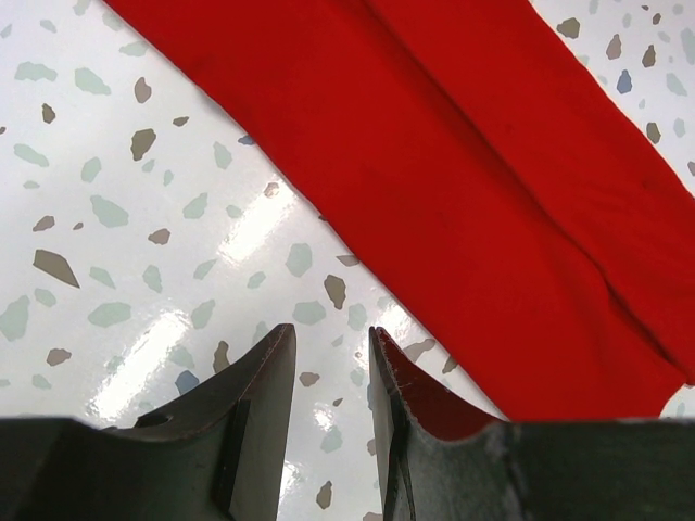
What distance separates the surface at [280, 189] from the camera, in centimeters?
24.4 cm
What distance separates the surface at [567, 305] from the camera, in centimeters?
27.7 cm
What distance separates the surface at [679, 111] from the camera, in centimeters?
31.3 cm
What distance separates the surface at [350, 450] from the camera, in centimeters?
24.3 cm
